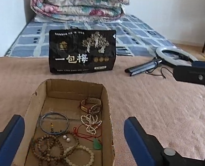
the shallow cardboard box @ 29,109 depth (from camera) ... 33 centimeters
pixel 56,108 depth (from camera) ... 41 centimeters
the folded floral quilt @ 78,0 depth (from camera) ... 107 centimeters
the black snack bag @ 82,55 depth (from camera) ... 54 centimeters
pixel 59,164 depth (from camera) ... 28 centimeters
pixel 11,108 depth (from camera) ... 38 centimeters
